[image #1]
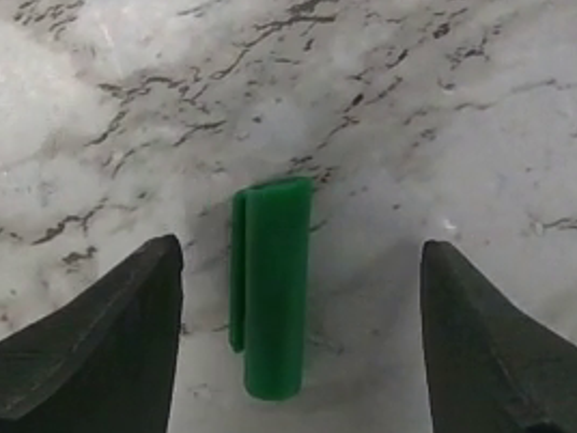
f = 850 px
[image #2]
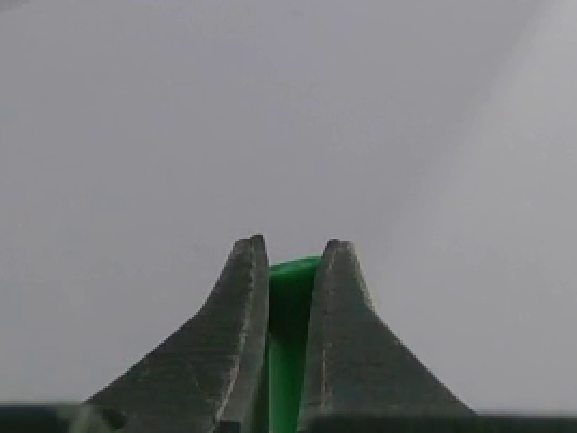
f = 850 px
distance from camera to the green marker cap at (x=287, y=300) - 12.9cm.
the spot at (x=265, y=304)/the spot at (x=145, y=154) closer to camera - The spot at (x=265, y=304).
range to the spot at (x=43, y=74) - 83.2cm.
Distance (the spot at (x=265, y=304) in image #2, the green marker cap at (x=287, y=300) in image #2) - 1.2cm.
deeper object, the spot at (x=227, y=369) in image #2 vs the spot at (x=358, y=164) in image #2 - The spot at (x=358, y=164) in image #2.
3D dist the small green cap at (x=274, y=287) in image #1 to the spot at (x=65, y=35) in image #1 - 6.0cm.
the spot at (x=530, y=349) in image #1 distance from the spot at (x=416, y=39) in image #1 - 7.1cm.
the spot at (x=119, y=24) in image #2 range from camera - 84.4cm.
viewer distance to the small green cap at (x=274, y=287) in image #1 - 15.4cm.
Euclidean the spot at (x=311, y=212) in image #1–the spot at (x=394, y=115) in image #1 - 2.4cm.
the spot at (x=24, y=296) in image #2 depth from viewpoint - 77.6cm.
